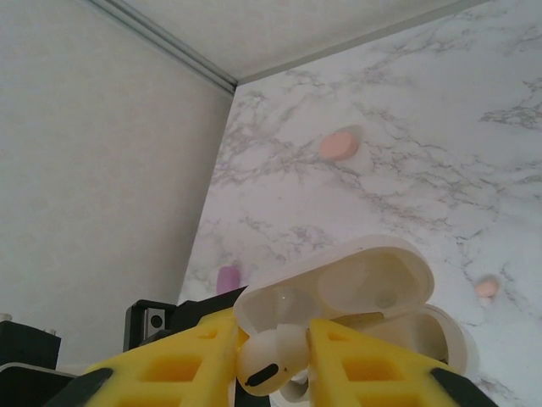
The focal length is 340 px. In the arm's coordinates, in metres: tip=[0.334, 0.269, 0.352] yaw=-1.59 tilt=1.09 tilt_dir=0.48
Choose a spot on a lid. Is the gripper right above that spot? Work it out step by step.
Lid: pixel (371, 275)
Where the gripper would land: (272, 333)
Error right in the image ≈ 0.028 m
Error up in the image ≈ 0.014 m
Image right, in the arm's axes = (cos(yaw), sin(yaw)) = (cos(-1.59), sin(-1.59)) = (-0.019, -1.000)
Image up, in the arm's axes = (-sin(yaw), cos(yaw)) = (1.000, -0.019)
Move = error right · image right + error up · image up = 0.028 · (-0.019, -1.000) + 0.014 · (1.000, -0.019) = (0.013, -0.028) m
Target = tip + move = (0.334, 0.269) + (0.013, -0.028) = (0.347, 0.241) m
Distance to move = √(0.013² + (-0.028)²) = 0.031 m
Lined up (within 0.02 m)? 0.031 ≥ 0.02, so no
